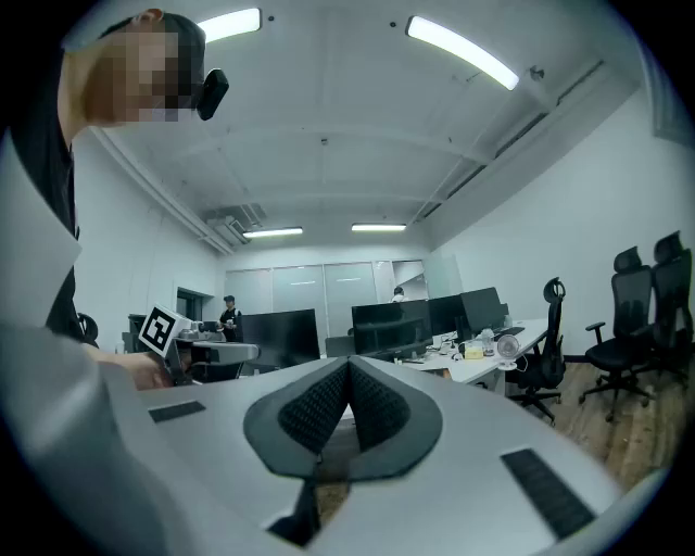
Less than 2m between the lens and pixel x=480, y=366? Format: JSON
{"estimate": true}
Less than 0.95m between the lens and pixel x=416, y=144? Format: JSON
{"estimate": false}
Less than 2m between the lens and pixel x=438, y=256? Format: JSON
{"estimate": false}
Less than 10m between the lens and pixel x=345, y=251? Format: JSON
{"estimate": true}
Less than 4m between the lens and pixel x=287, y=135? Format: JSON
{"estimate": true}
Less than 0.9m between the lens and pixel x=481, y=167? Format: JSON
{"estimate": false}
